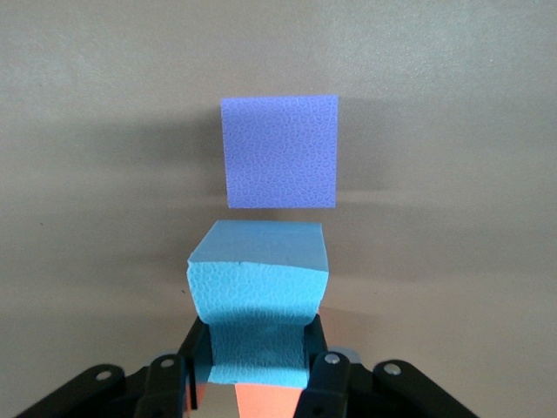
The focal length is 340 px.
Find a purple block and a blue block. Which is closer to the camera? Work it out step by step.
Purple block: at (279, 138), depth ~ 17.6 cm
Blue block: at (258, 273), depth ~ 14.0 cm
Compare the depths: 14.0 < 17.6
Closer: blue block
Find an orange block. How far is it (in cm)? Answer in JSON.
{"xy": [259, 401], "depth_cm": 21.3}
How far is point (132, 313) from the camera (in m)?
0.296
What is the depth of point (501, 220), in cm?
24.7
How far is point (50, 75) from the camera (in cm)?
23.5
